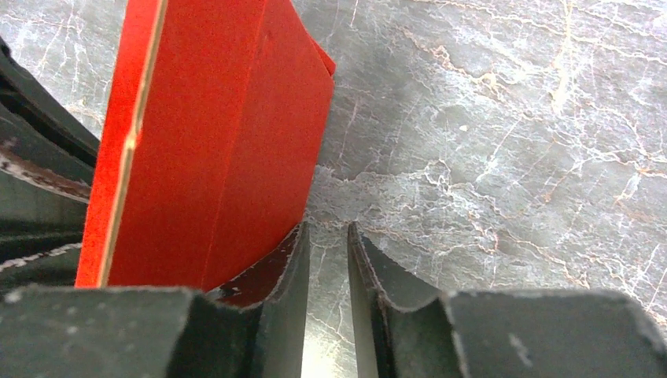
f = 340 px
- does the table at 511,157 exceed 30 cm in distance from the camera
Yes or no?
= No
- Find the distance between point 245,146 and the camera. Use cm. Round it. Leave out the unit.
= 9
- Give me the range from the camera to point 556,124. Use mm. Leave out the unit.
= 140
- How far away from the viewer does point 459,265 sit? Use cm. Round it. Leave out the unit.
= 15
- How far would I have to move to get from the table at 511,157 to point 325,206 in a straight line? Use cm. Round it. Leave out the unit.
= 8
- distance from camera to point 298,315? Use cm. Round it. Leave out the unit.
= 12
